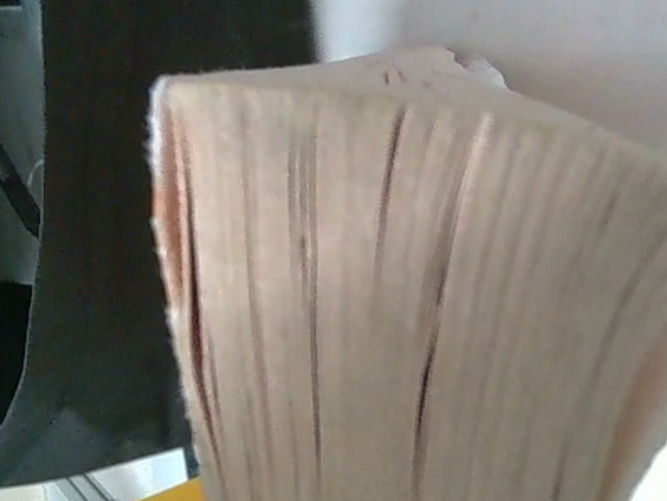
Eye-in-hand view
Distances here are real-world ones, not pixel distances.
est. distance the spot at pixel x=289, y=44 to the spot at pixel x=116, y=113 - 72 mm
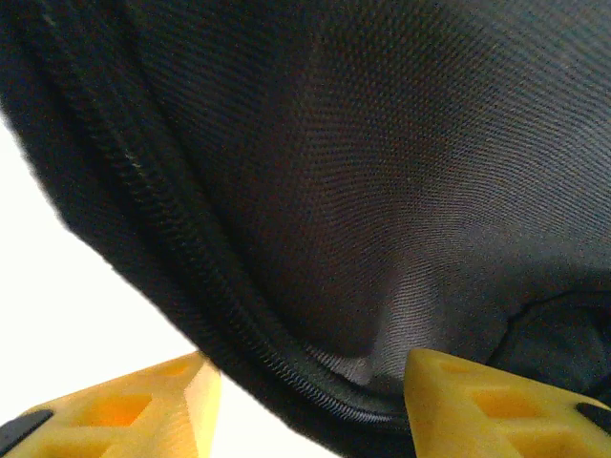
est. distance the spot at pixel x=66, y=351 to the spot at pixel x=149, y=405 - 129 mm
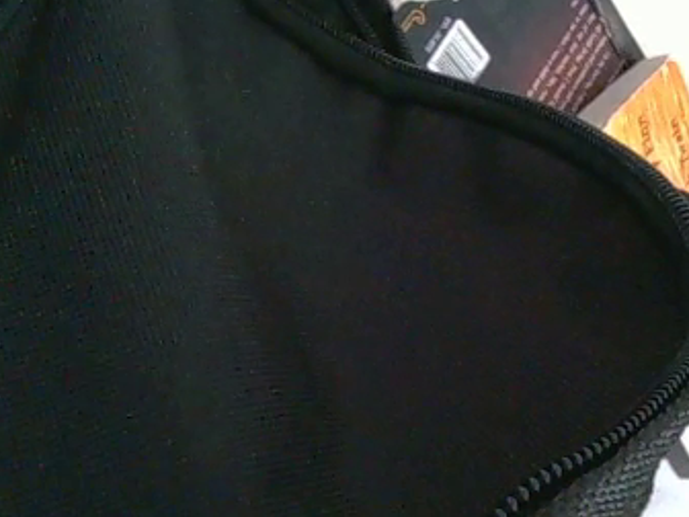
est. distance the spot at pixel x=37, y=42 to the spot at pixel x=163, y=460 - 108 mm
